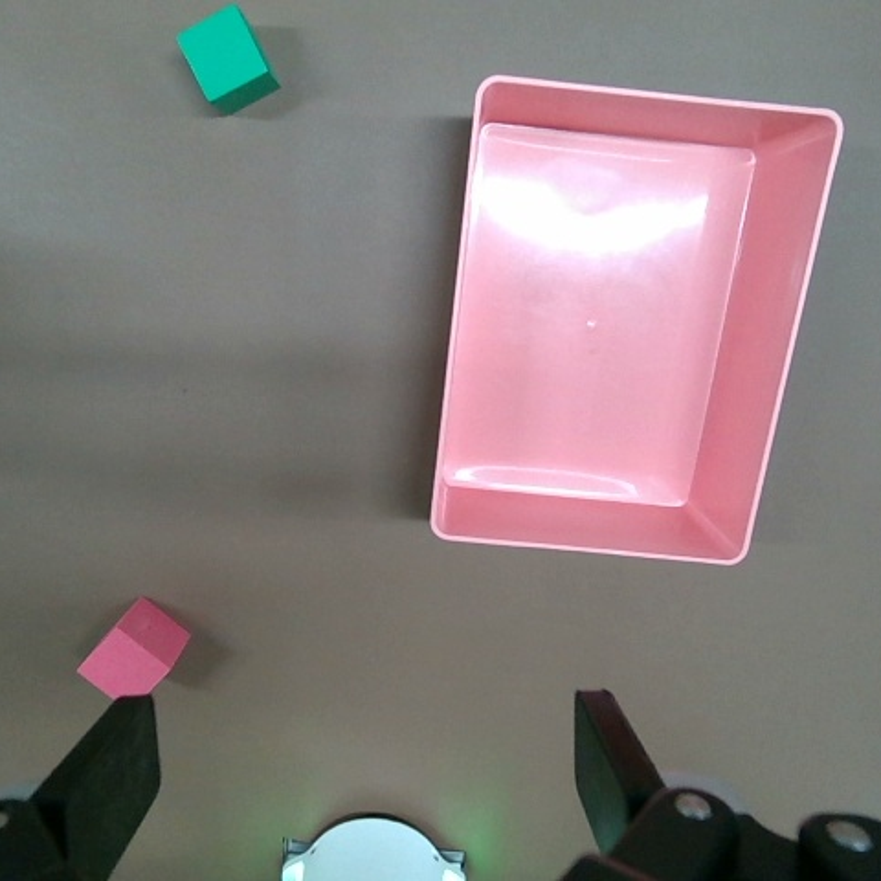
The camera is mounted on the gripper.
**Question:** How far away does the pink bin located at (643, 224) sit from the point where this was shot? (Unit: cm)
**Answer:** 57 centimetres.

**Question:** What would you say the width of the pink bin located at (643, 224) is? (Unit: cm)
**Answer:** 25 centimetres.

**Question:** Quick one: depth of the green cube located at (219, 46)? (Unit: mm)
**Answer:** 494 millimetres.

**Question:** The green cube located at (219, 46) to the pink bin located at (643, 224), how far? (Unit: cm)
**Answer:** 35 centimetres.

